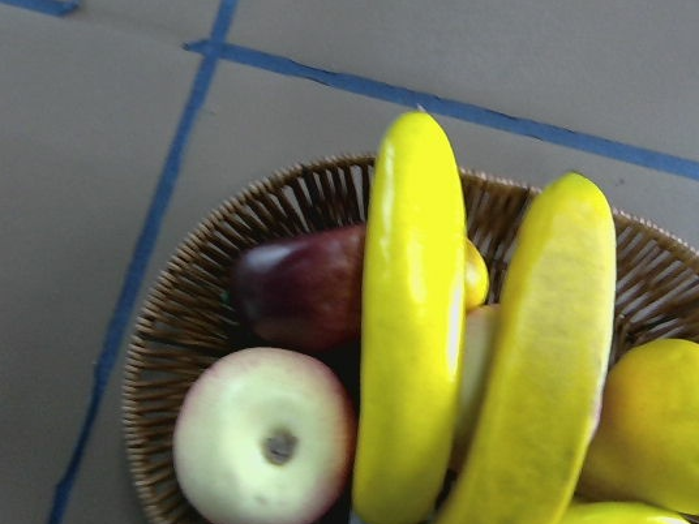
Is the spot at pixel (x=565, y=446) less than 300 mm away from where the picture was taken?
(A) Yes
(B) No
A
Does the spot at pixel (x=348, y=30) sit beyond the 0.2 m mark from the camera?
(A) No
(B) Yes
B
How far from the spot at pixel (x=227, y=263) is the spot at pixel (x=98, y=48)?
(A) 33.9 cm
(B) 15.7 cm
B
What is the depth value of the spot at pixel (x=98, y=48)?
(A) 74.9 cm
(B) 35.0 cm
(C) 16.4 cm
B
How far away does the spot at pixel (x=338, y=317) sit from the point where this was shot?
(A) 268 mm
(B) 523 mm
A
